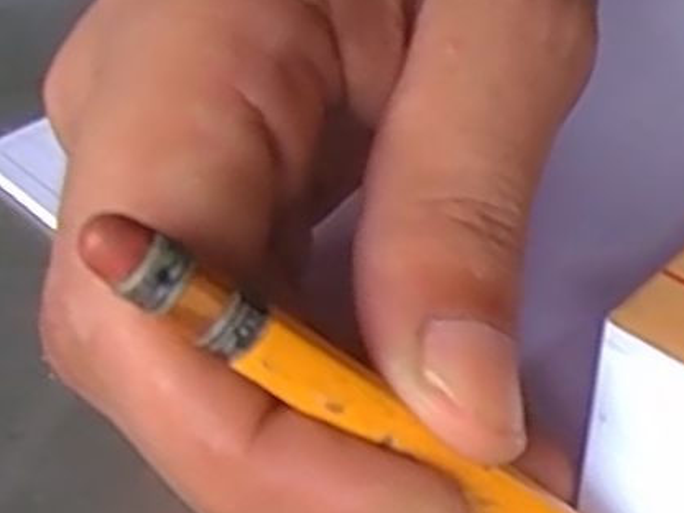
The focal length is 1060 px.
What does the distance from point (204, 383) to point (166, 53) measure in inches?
1.44

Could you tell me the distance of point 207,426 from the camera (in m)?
0.10

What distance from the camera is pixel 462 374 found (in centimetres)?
11.4

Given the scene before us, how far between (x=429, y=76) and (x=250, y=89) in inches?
1.03

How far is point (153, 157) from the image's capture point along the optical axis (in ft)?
0.36

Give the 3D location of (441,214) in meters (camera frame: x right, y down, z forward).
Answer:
(0.012, -0.005, 0.123)

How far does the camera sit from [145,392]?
10.4 centimetres

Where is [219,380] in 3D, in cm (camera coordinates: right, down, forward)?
(-1.2, 1.2, 10.5)

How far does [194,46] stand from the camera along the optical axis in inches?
4.50

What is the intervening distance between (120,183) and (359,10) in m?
0.04

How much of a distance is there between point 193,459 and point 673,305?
61 mm

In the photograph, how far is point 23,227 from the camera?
0.682 feet

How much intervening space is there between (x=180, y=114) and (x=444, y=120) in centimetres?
3.4

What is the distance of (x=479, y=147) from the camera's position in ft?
0.41

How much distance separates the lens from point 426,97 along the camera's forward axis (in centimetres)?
13.0

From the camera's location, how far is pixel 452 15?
0.13 meters

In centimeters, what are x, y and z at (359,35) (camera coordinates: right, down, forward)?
(0.2, -2.7, 12.9)
